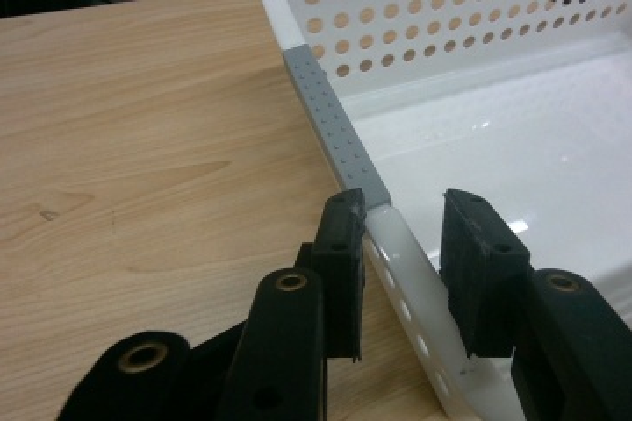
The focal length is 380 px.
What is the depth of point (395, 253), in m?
0.101
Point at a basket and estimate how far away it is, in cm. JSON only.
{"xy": [555, 107], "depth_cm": 24.7}
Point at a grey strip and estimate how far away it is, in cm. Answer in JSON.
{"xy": [353, 169], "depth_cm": 11.2}
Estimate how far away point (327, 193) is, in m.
0.206
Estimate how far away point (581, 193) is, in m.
0.209
